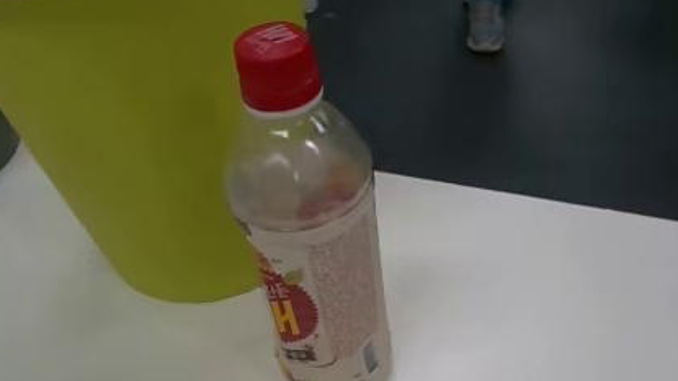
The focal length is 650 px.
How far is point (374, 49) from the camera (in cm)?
206.1
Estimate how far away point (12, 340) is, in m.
0.42
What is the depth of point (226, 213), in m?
0.38
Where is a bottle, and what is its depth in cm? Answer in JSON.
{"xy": [298, 180], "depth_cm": 25.9}
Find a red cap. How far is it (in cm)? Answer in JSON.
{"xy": [273, 67], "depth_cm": 23.3}
